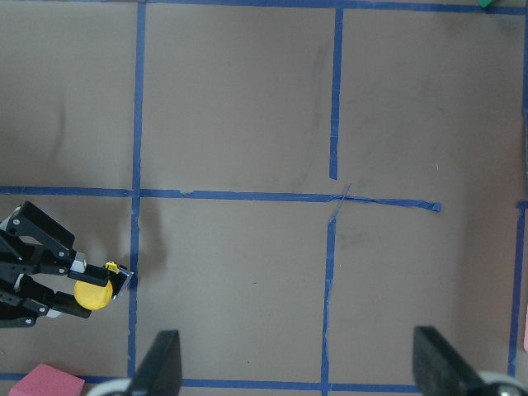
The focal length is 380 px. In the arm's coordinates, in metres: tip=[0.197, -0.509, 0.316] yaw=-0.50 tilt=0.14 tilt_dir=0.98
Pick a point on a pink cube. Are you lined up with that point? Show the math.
Pink cube: pixel (44, 381)
Spot straight below the gripper: (275, 254)
Offset right in the picture ≈ -0.278 m
Offset up in the picture ≈ -0.145 m
Picture right, in the arm's axes = (cos(yaw), sin(yaw)) = (cos(-0.50), sin(-0.50)) = (0.878, -0.479)
Picture up, in the arm's axes = (-sin(yaw), cos(yaw)) = (0.479, 0.878)
Move = offset right × picture right + offset up × picture up = -0.278 × (0.878, -0.479) + (-0.145) × (0.479, 0.878) = (-0.314, 0.006) m
New position = tip + move = (0.197, -0.509) + (-0.314, 0.006) = (-0.117, -0.503) m
Distance to move = √((-0.314)² + 0.006²) = 0.314 m
Lined up (within 0.02 m)? 0.314 ≥ 0.02, so no
